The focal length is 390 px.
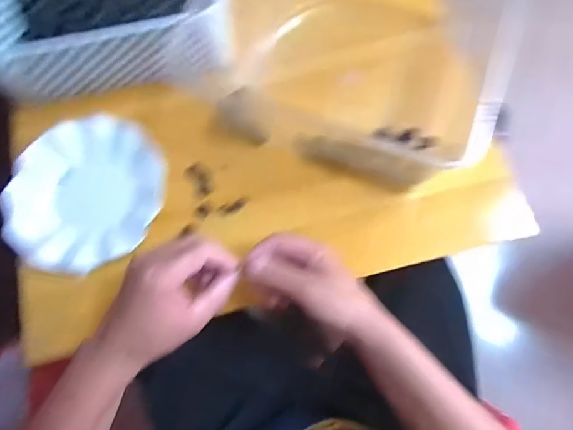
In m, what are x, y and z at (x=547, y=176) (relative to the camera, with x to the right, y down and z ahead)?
(0.863, -0.129, 1.240)

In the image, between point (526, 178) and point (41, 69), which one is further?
point (526, 178)

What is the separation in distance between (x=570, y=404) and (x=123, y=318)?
4.191ft

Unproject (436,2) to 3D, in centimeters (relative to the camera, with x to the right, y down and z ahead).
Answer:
(21.5, -30.4, 54.7)

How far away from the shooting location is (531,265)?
1.237 meters

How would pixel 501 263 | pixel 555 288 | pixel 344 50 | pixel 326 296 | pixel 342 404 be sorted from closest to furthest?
pixel 326 296 < pixel 342 404 < pixel 344 50 < pixel 555 288 < pixel 501 263

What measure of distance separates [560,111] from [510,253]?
0.487 meters

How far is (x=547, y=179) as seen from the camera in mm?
1238

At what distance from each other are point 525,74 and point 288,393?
1.334 metres

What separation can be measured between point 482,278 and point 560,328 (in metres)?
0.256

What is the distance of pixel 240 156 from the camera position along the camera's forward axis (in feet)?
1.624

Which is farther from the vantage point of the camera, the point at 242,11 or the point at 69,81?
the point at 242,11

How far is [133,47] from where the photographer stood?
0.458 m

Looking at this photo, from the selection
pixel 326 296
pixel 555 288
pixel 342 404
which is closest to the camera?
pixel 326 296

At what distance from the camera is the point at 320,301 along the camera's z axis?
350mm

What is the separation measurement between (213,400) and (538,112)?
1.329m

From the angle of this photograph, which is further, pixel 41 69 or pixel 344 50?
pixel 344 50

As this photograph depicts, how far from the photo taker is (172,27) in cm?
44.4

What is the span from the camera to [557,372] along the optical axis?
1110 mm

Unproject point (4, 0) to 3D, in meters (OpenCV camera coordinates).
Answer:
(-0.362, -0.277, 0.530)

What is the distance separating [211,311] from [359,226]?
0.220 meters

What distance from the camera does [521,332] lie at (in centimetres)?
121.3

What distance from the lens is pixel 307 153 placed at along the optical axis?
496 millimetres
